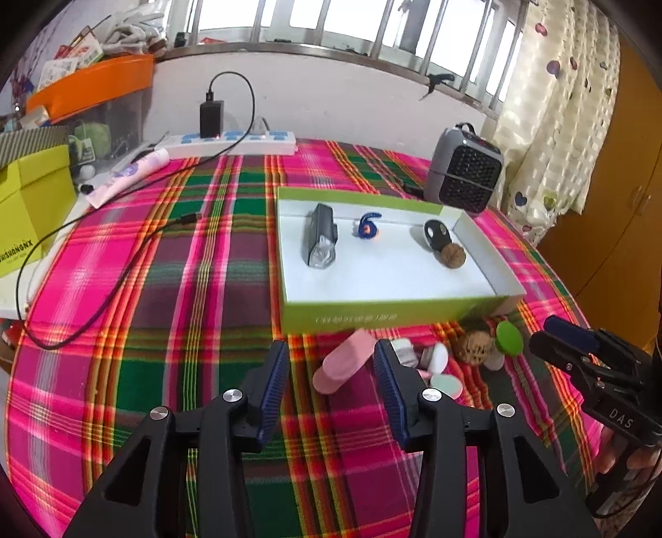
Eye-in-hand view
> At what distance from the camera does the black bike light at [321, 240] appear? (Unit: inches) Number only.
7.8
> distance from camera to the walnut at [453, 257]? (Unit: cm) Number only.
24.5
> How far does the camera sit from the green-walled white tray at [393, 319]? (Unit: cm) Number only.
18.0
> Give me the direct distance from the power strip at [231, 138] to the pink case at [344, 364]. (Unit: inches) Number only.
15.5
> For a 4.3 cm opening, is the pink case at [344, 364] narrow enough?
Yep
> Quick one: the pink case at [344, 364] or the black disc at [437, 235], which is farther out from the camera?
black disc
